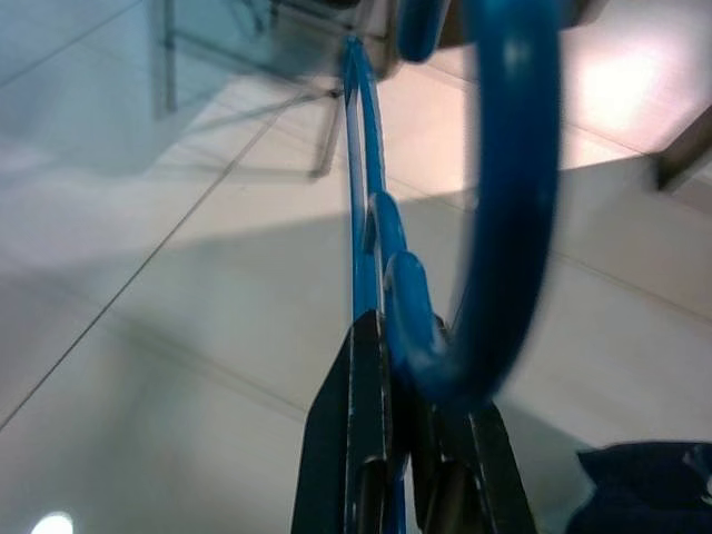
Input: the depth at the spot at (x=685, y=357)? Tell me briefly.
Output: From where the picture was taken, the spot at (x=685, y=357) is about 89.3 centimetres away.
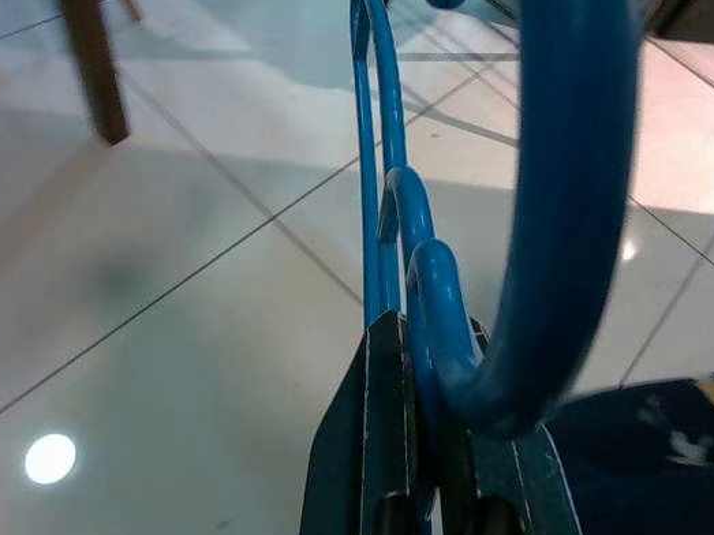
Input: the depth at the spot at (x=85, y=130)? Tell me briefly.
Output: From where the picture was taken, the spot at (x=85, y=130) is about 89.8 centimetres away.
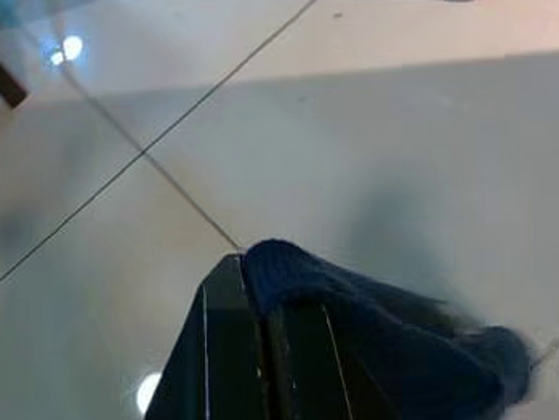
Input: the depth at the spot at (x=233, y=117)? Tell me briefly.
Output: From where the picture was taken, the spot at (x=233, y=117) is about 93.9 centimetres away.
